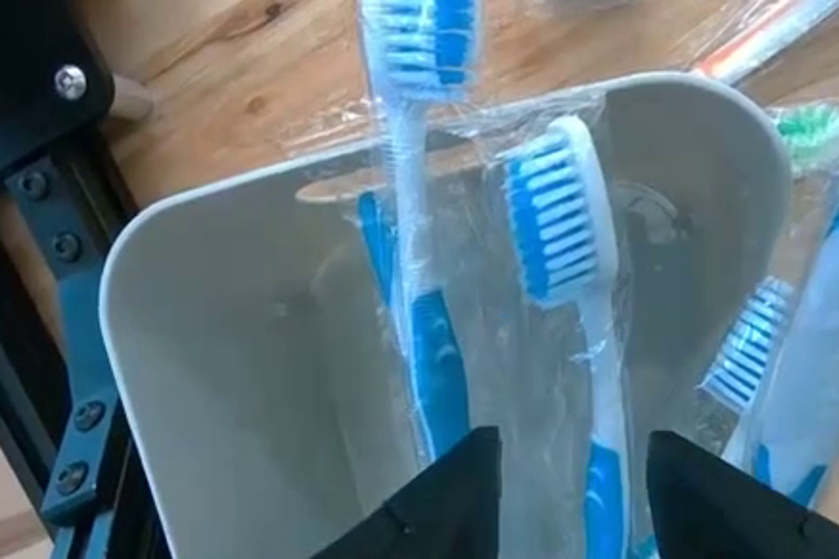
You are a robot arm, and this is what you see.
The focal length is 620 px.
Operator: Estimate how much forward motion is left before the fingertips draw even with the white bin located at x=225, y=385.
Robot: 4.8 cm
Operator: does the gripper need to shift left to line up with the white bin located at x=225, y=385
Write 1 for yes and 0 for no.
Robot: 1
